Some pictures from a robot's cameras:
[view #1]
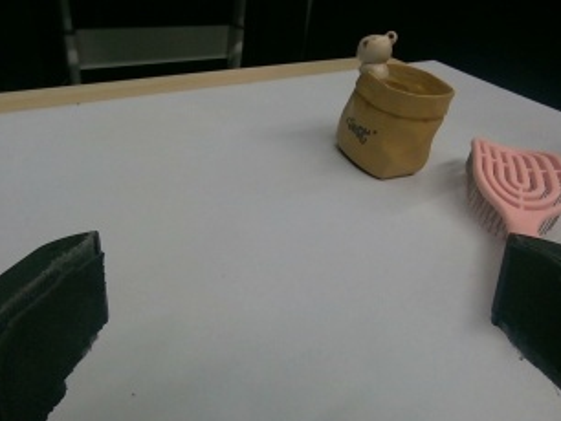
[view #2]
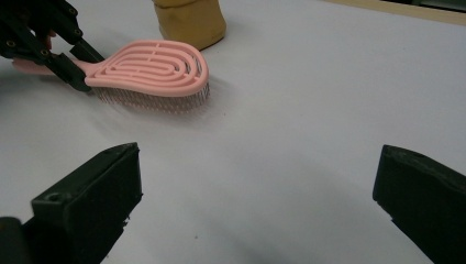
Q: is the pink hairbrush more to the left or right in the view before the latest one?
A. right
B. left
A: A.
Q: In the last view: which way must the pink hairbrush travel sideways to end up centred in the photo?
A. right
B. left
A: A.
